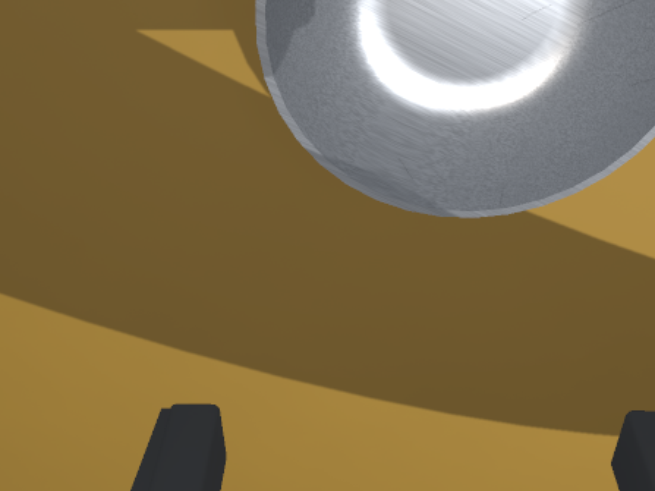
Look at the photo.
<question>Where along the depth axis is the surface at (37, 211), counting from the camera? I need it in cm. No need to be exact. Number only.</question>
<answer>32</answer>
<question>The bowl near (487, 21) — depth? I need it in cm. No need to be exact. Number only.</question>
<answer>26</answer>
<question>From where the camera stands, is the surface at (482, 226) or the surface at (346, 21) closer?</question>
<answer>surface at (346, 21)</answer>
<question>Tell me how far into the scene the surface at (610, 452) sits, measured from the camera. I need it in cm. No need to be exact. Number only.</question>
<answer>41</answer>
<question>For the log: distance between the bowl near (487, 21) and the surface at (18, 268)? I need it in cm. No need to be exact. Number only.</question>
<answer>23</answer>
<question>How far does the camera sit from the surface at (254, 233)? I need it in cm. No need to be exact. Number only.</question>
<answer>32</answer>
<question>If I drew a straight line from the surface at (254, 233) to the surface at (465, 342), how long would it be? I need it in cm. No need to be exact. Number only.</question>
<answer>12</answer>
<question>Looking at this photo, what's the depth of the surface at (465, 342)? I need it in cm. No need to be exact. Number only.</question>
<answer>36</answer>
